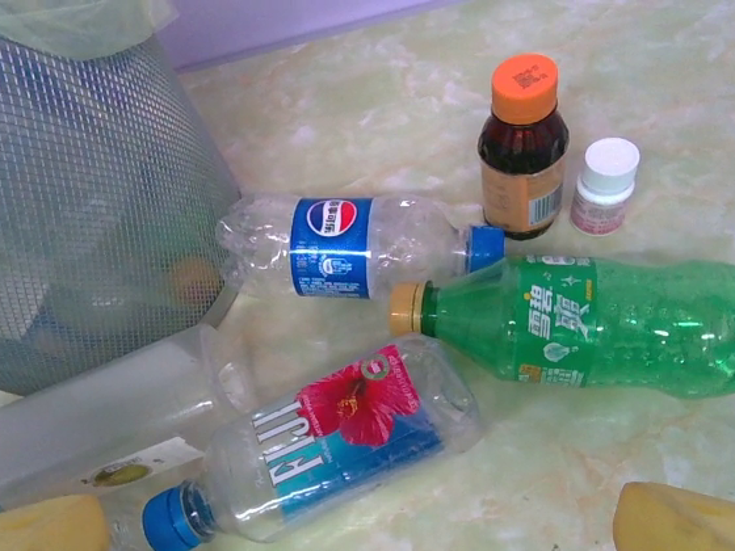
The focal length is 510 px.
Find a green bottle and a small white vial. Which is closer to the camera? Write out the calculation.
Green bottle: pixel (595, 322), depth ≈ 20.8 cm
Small white vial: pixel (608, 185), depth ≈ 25.7 cm
Compare the depths: 20.8 < 25.7
Closer to the camera: green bottle
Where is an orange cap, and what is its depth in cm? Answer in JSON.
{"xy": [525, 92], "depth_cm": 22.4}
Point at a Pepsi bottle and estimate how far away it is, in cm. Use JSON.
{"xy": [358, 243], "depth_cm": 26.5}
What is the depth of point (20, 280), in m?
0.216
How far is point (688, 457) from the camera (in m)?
0.230
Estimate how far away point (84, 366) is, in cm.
28.2
